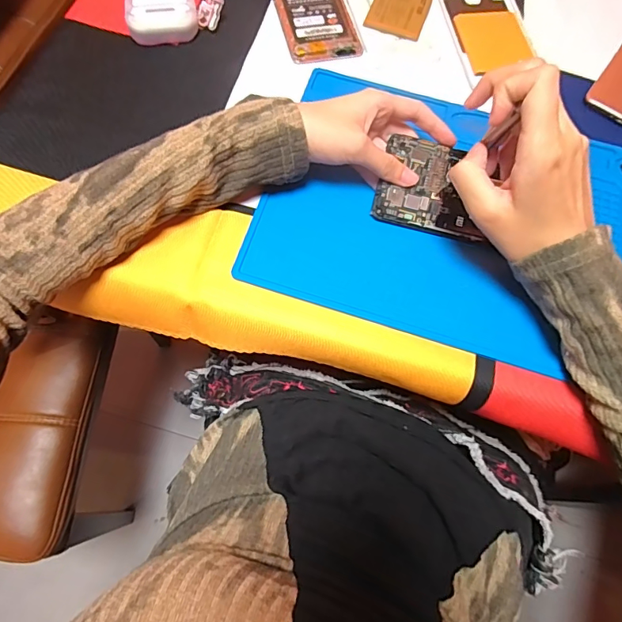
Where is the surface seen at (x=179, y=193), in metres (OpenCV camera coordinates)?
(-0.095, -0.084, 0.312)

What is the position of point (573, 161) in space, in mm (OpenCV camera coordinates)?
(147, -85, 260)

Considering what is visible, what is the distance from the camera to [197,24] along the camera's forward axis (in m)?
0.41

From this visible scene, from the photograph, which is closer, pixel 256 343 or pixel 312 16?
pixel 256 343

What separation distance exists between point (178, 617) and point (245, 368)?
25.6 centimetres

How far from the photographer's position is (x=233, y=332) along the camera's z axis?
0.34m

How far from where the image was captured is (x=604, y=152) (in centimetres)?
41.0

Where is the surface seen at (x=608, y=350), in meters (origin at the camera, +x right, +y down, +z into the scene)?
(0.180, 0.024, 0.286)

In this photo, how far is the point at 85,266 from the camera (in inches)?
11.82

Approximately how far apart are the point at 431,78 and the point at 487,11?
116 mm

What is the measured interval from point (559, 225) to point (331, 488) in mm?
237

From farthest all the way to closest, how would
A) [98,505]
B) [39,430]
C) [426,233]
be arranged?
[98,505]
[39,430]
[426,233]

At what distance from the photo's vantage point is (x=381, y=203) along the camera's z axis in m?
0.35

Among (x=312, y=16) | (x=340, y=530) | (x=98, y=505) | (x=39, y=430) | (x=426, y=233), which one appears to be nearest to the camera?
(x=340, y=530)

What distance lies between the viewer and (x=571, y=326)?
29.6cm

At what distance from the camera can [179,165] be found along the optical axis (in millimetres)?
300

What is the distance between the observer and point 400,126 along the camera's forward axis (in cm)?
36.5

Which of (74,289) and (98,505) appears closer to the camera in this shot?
(74,289)

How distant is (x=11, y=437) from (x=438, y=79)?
65.2 cm

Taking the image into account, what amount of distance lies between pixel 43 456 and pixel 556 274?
1.988ft

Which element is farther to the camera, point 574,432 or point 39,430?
point 39,430

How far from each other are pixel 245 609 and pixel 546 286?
0.835 feet

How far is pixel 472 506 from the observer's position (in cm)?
35.6
